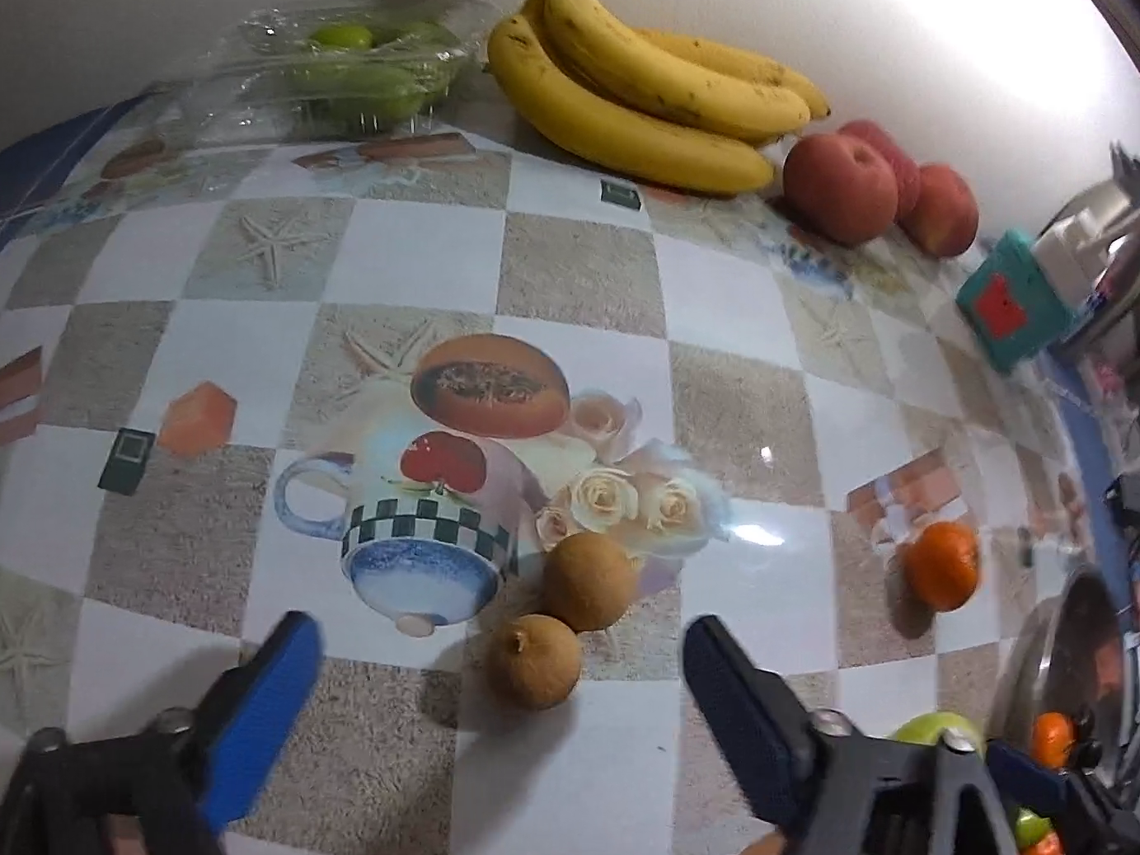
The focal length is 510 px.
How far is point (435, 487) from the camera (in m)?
0.16
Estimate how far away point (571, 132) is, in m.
0.21
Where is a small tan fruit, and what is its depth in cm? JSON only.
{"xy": [591, 581], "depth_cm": 12.8}
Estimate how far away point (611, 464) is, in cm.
16.5
